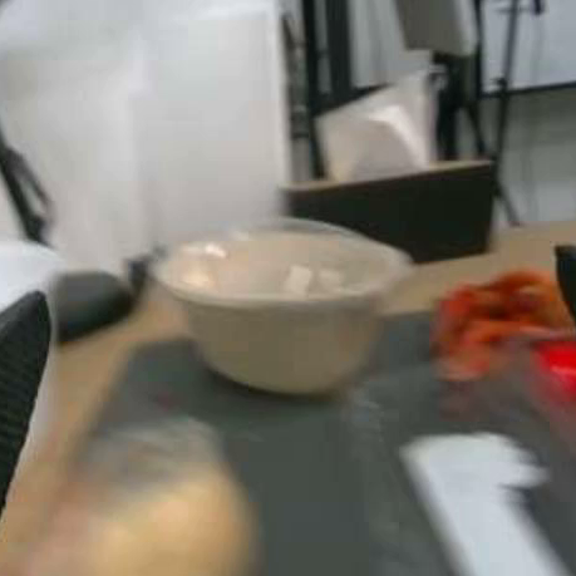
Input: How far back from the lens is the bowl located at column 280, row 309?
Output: It's roughly 0.391 meters from the lens.
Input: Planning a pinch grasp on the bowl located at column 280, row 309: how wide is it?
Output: 0.132 meters wide.
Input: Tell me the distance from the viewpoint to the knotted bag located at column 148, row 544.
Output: 0.212 meters from the camera.
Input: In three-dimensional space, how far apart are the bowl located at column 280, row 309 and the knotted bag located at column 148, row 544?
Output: Somewhere around 0.193 meters.
